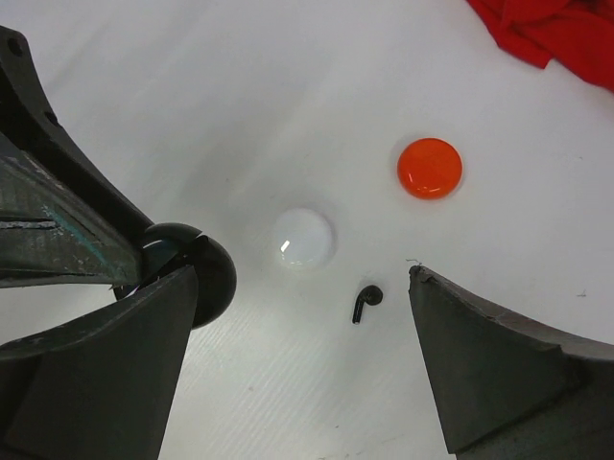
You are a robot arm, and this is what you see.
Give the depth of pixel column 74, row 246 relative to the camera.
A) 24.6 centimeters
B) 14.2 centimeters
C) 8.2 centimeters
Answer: B)
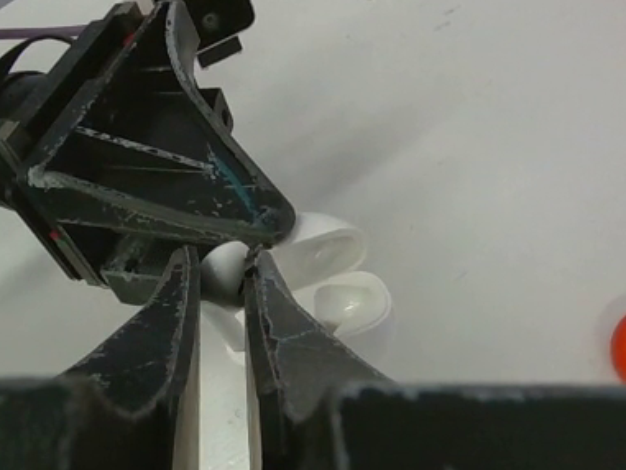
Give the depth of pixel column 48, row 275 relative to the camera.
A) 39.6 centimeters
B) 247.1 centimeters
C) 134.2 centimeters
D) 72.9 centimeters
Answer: A)
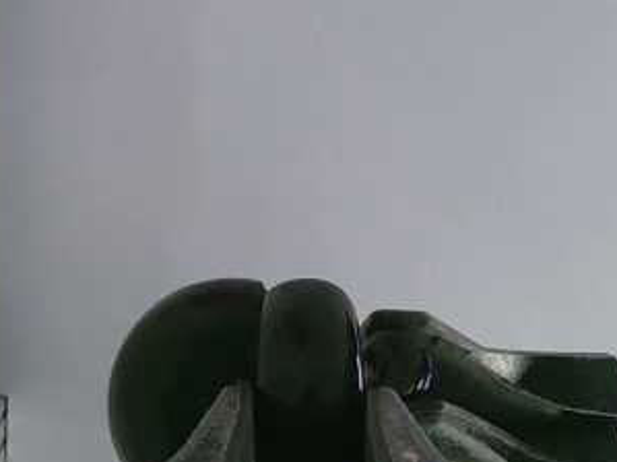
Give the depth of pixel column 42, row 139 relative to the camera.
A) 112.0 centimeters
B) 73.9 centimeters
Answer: B)
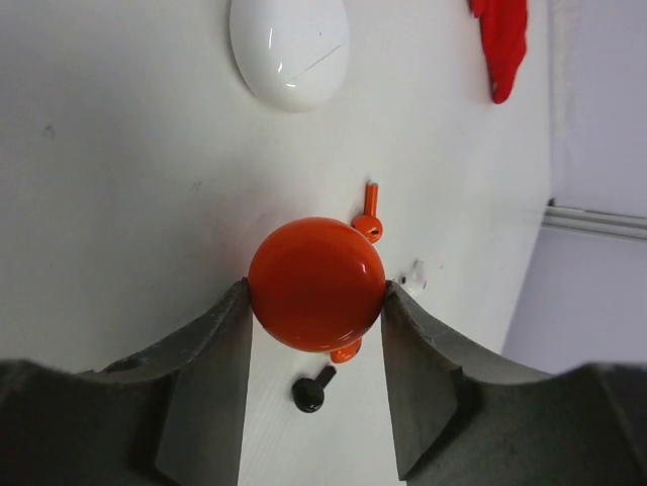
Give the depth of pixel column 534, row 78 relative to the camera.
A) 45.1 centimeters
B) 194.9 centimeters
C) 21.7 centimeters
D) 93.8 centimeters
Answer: A)
